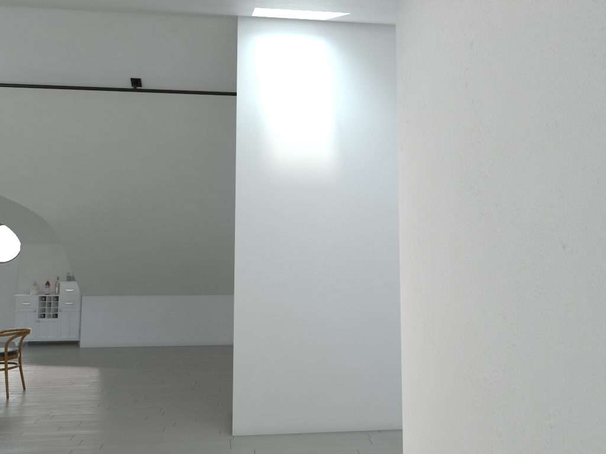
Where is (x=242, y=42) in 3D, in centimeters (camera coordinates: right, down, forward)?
(-57, -159, 494)

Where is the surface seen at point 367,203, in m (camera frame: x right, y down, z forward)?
(0.60, -0.07, 4.94)

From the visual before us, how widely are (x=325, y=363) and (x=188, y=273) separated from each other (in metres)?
4.90

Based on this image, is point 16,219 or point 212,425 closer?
point 212,425

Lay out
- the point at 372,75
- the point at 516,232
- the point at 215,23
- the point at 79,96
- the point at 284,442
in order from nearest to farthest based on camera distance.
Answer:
the point at 516,232, the point at 284,442, the point at 372,75, the point at 215,23, the point at 79,96

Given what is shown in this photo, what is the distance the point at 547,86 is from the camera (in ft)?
3.50

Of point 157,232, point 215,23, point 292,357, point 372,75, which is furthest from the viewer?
point 157,232

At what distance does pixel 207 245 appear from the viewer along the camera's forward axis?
8.57 metres

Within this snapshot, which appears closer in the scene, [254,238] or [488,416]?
[488,416]

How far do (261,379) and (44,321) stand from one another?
645cm

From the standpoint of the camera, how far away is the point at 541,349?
108 cm

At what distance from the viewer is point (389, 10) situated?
323 cm

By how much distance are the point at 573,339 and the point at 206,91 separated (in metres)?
5.72

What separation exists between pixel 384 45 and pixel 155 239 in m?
4.96

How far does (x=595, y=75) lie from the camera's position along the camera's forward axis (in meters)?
0.92

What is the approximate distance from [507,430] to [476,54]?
3.08ft

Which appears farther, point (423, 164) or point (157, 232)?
point (157, 232)

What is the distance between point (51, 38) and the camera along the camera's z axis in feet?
18.7

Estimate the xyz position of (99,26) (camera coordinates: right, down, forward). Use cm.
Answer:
(-219, -199, 564)

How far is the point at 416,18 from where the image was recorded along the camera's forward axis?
1.87 m

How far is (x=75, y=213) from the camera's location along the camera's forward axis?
7.78 m

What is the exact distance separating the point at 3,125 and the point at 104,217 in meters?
1.94

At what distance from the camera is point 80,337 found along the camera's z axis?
31.5ft
